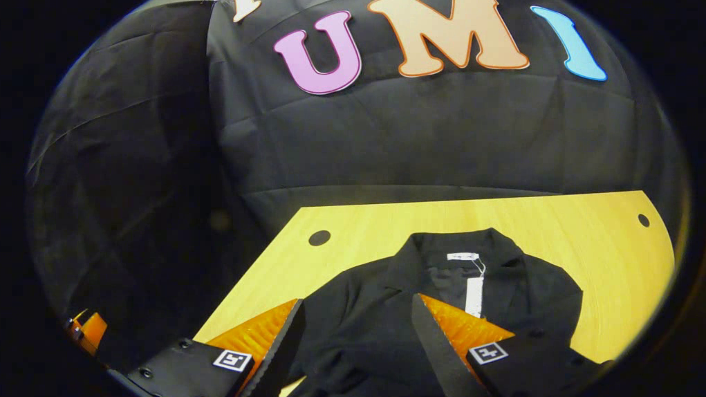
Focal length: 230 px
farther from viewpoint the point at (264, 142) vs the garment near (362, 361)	point at (264, 142)
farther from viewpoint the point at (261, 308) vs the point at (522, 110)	point at (522, 110)
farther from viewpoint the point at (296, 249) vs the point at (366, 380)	point at (296, 249)
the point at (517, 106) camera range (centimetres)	42.6
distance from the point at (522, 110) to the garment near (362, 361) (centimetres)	68.4
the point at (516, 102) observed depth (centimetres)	42.2
